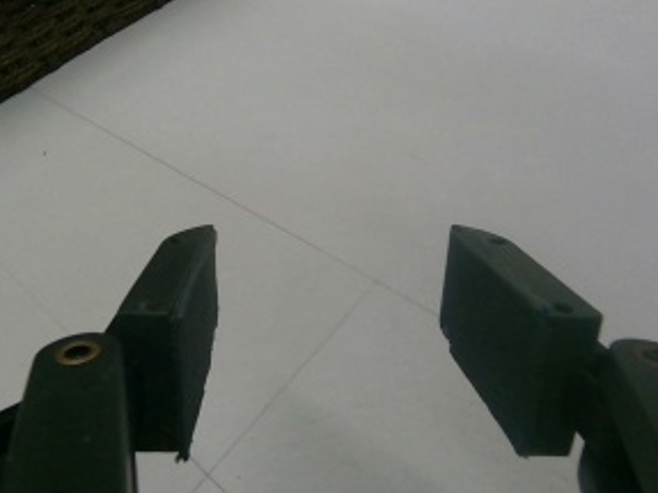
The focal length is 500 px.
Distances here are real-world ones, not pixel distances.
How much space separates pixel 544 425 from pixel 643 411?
0.063 feet

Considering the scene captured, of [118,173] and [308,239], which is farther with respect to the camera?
[118,173]

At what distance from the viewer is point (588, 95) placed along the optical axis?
256 mm

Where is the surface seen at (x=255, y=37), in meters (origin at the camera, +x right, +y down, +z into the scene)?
(-0.050, -0.141, 0.330)

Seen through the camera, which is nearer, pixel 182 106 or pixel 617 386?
pixel 617 386

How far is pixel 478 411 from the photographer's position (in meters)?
0.162

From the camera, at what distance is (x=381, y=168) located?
0.237 meters

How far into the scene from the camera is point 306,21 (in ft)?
1.106

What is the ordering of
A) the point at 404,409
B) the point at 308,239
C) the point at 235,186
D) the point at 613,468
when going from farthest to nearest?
the point at 235,186, the point at 308,239, the point at 404,409, the point at 613,468

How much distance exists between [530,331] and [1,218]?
0.854 ft

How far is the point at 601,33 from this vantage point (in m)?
0.290

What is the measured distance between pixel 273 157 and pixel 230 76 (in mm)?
86

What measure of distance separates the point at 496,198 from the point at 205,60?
0.684 feet

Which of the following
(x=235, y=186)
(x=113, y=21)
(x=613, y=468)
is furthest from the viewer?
(x=113, y=21)

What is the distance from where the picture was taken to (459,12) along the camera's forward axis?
0.321m

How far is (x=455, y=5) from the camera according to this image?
327mm

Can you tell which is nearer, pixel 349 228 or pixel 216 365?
pixel 216 365

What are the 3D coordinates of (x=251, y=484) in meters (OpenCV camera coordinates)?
(-0.024, 0.074, 0.153)

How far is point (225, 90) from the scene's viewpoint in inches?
11.58

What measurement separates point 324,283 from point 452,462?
0.078m

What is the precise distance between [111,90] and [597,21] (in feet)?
0.968

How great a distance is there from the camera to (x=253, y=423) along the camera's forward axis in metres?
0.165

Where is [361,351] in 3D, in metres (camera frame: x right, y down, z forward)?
(0.011, 0.037, 0.179)
